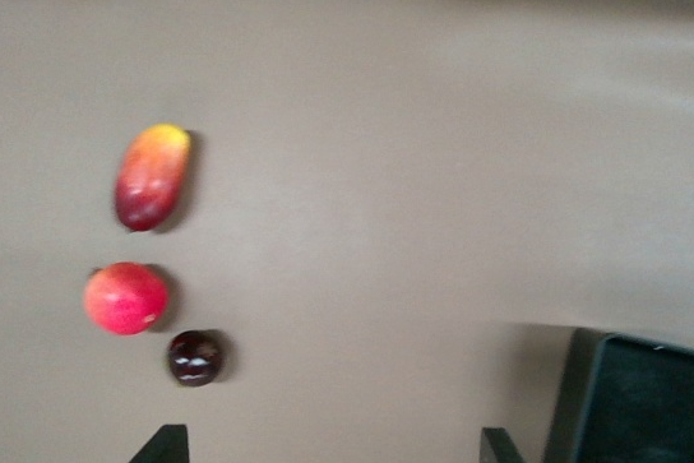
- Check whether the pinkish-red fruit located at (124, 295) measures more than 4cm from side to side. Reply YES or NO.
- YES
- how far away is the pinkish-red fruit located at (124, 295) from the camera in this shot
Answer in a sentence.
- The pinkish-red fruit located at (124, 295) appears at a camera distance of 50.4cm.
